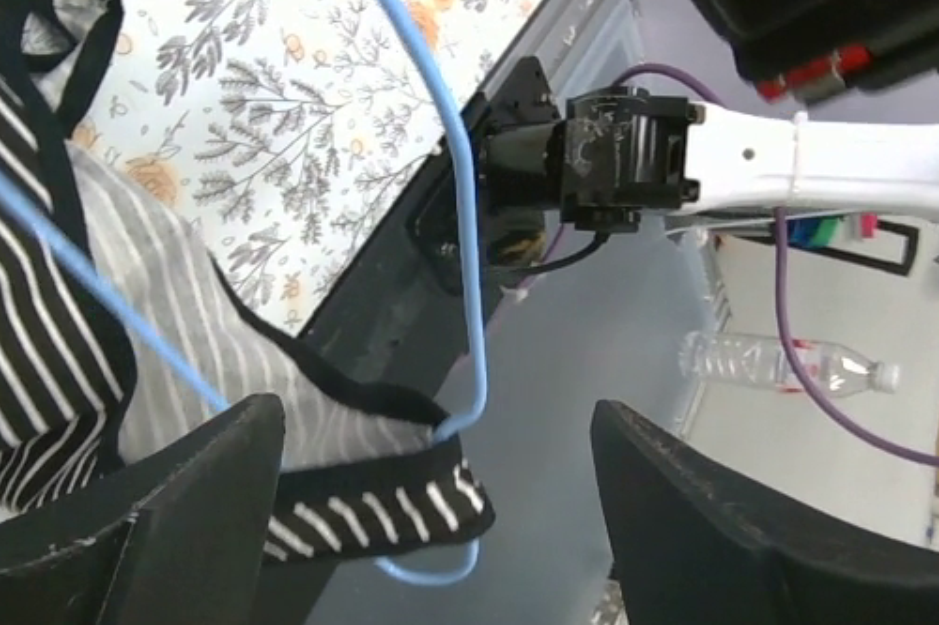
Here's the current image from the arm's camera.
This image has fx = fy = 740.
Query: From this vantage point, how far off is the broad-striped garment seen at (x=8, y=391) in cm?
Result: ~25.5 cm.
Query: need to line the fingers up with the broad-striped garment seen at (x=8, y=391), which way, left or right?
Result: Left.
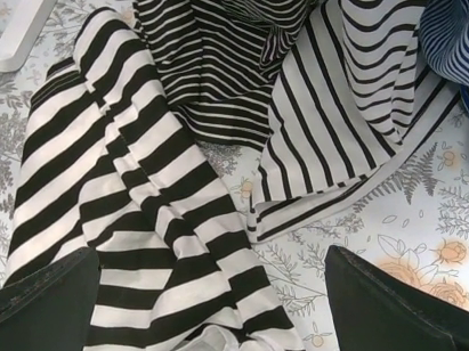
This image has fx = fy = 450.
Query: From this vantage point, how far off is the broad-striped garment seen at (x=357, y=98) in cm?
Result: ~30.8 cm.
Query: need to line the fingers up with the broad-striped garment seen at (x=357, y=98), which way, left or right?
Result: Right.
